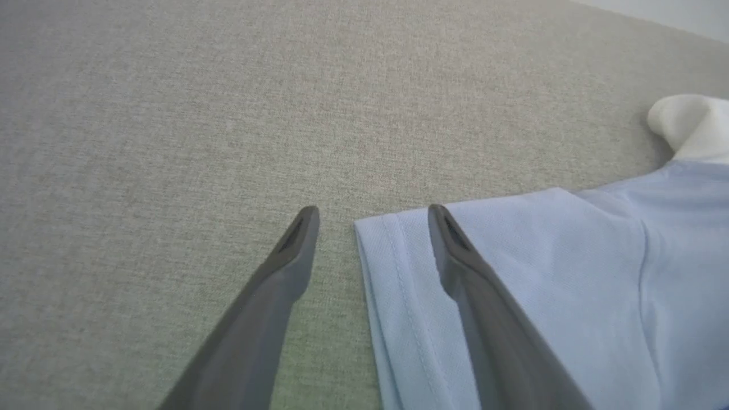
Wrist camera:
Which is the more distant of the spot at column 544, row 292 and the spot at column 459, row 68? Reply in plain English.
My answer is the spot at column 459, row 68.
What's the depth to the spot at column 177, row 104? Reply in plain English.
15.1 cm or so.
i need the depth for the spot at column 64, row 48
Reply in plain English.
It's about 16.9 cm away.
